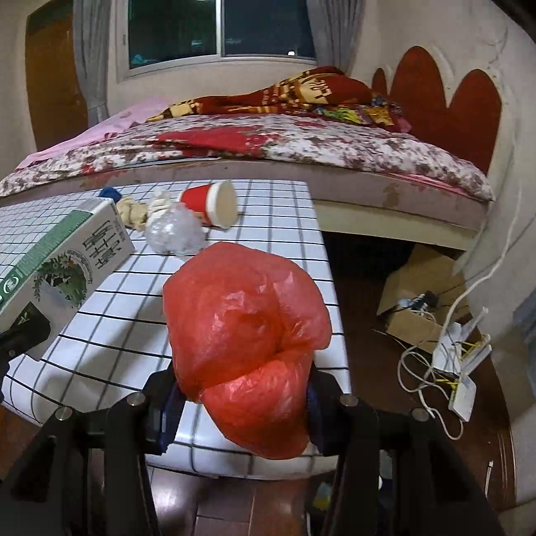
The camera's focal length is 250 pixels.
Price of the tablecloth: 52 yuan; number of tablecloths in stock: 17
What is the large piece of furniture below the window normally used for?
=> sleeping on
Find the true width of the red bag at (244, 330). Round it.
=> roughly 6 cm
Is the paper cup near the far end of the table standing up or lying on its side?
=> lying on its side
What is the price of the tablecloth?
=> 52 yuan
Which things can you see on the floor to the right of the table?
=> an open cardboard box, a power strip and white cables
